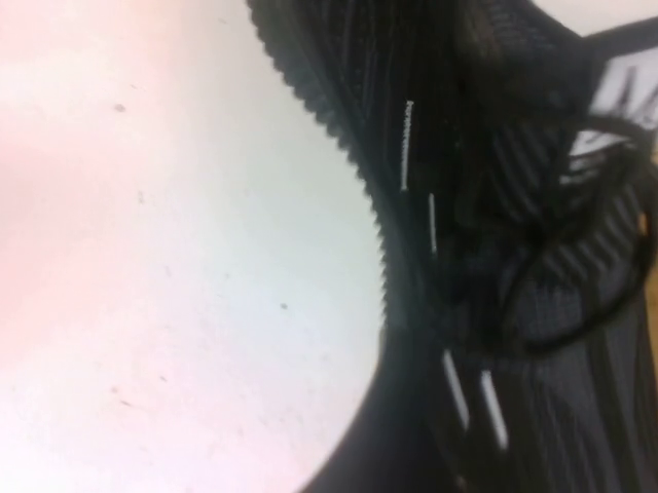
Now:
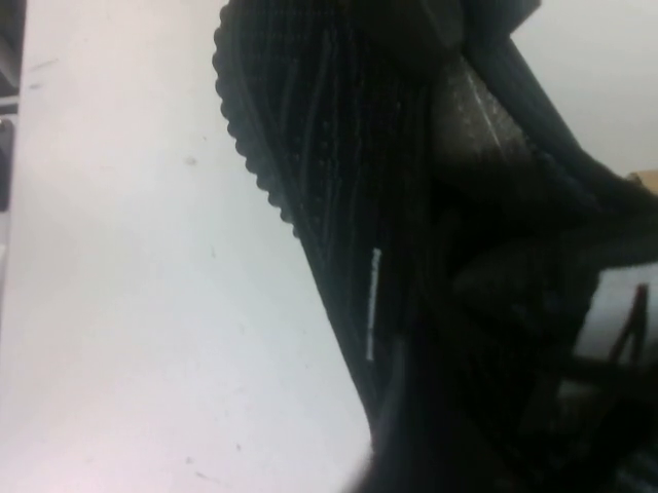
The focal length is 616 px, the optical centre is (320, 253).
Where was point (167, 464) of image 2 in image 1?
[94, 393]
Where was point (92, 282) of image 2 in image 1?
[17, 219]
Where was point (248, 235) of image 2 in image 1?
[177, 184]
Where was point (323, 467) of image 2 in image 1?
[242, 396]
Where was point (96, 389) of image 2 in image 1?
[22, 322]
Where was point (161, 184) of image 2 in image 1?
[91, 128]
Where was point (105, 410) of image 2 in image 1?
[31, 341]
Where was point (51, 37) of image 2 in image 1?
out of view
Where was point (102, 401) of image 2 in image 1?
[28, 333]
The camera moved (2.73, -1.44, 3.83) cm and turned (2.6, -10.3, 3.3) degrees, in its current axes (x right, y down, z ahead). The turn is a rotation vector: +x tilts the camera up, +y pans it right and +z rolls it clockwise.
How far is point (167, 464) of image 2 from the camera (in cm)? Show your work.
Same point in image 1: (94, 393)
Lens distortion: small
Corrected for the turn = (94, 393) rotated by (-2.6, 10.3, -3.3) degrees = (220, 425)
Shift in x = 220 − 167 = 53 px
Pixels from centre = 220 − 320 = -100 px
Depth = (focal length × move right − pixels from centre × move ahead) ÷ shift = (616 × 2.73 − (-100) × 3.83) ÷ 53 = (1681.68 − (-383)) ÷ 53 = 2064.68 ÷ 53 = 39.0 cm
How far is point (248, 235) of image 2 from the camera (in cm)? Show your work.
Same point in image 1: (177, 184)
Lens distortion: small
Corrected for the turn = (177, 184) rotated by (-2.6, 10.3, -3.3) degrees = (288, 219)
Shift in x = 288 − 248 = 40 px
Pixels from centre = 288 − 320 = -32 px
Depth = (focal length × move right − pixels from centre × move ahead) ÷ shift = (616 × 2.73 − (-32) × 3.83) ÷ 40 = (1681.68 − (-122.56)) ÷ 40 = 1804.24 ÷ 40 = 45.1 cm
